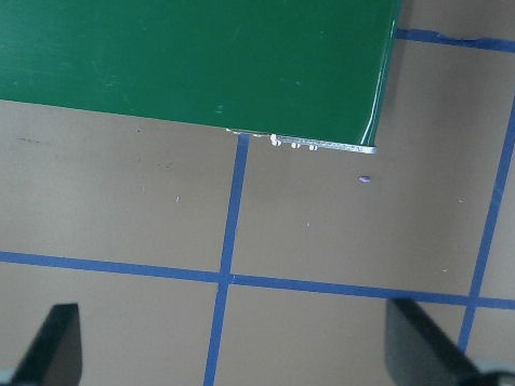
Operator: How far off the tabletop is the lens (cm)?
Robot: It's 43.4 cm up.
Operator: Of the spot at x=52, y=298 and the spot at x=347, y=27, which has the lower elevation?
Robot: The spot at x=52, y=298 is lower.
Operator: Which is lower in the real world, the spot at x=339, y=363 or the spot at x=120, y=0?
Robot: It's the spot at x=339, y=363.
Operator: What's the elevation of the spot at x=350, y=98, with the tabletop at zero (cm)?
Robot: Its height is 6.9 cm.
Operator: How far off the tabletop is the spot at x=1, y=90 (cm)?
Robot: Its height is 7.2 cm.
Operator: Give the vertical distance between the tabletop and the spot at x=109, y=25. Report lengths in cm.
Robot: It's 6.9 cm up.
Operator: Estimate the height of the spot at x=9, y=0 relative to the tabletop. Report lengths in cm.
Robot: Its height is 6.8 cm.
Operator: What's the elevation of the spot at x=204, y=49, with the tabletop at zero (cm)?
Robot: It's 6.9 cm up.
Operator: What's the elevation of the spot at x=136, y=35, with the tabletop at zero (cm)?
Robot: It's 6.9 cm up.
